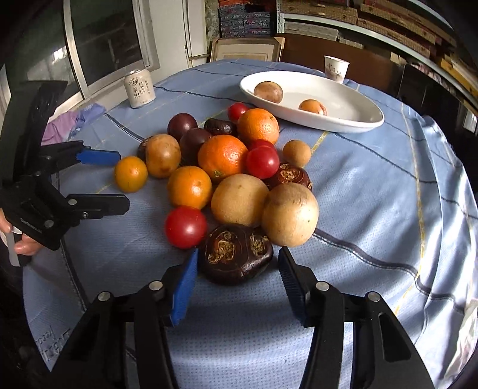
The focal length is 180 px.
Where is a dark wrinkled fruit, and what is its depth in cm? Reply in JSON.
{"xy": [234, 253], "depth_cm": 11.3}
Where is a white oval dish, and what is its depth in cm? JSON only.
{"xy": [352, 112], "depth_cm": 26.7}
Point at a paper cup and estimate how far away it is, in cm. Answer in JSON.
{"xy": [336, 68], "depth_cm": 34.3}
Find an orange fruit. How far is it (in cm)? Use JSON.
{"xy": [190, 185], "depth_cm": 13.5}
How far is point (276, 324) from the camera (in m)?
0.10
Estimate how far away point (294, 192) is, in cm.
11.8
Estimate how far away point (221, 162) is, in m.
0.14
